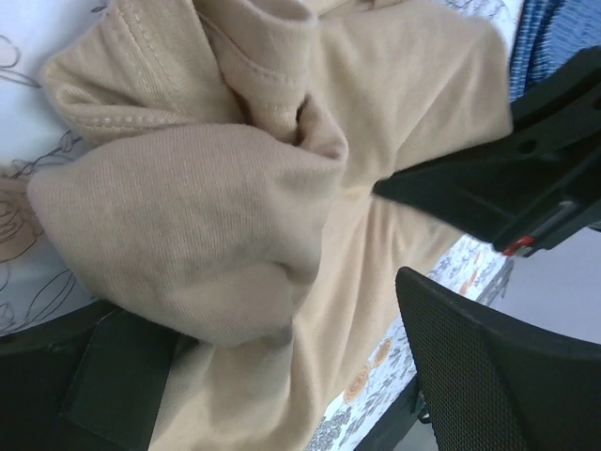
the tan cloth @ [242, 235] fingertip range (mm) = 53
